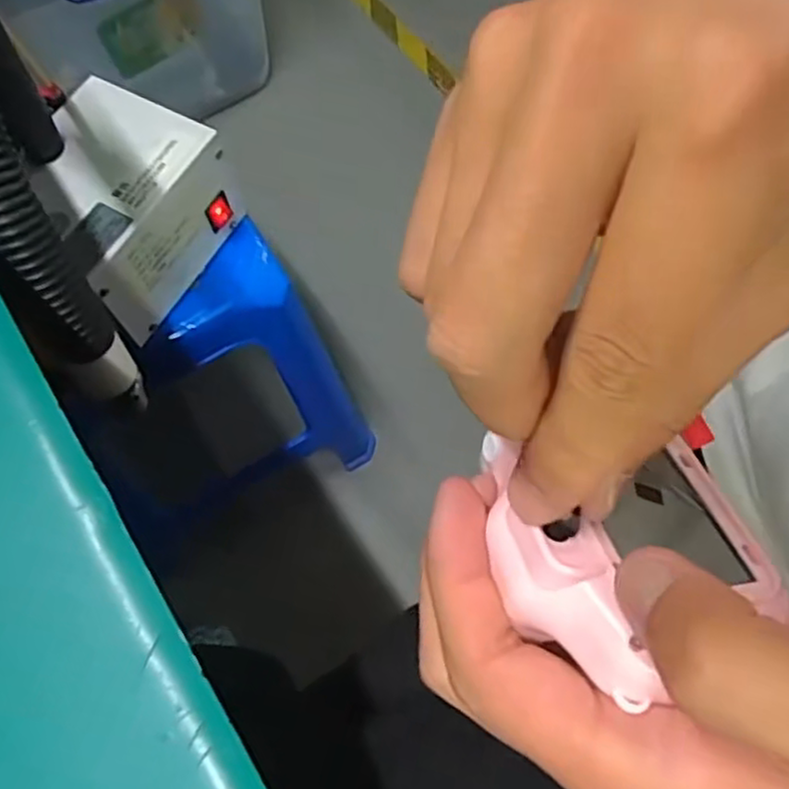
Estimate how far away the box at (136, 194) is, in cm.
58.7
